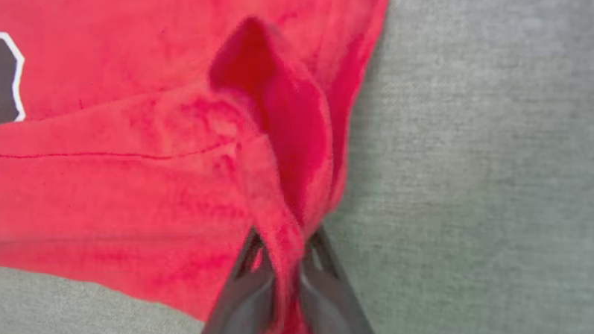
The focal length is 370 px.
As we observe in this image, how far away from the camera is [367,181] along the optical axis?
114mm

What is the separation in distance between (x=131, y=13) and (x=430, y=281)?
13.6 cm

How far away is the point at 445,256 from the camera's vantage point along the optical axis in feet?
0.350

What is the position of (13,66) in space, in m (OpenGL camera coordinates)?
(-0.115, 0.041, -0.145)

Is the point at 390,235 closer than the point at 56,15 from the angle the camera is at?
Yes

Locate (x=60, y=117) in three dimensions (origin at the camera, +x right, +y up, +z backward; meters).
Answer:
(-0.090, 0.019, -0.137)

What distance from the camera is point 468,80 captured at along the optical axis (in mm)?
108

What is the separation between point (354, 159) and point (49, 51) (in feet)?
0.409

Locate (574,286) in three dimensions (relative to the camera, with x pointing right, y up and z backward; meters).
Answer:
(0.076, -0.033, -0.098)

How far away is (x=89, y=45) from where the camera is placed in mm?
138

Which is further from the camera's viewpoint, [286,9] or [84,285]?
[84,285]

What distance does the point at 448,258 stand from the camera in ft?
0.349

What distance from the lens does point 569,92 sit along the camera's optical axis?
0.335 feet

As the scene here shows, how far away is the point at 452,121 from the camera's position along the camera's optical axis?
0.356 feet

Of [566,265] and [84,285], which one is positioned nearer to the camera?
[566,265]

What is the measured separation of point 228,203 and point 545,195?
9.3cm

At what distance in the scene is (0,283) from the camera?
0.161 m

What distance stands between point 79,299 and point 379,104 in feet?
0.477

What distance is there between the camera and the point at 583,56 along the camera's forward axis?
0.102 meters
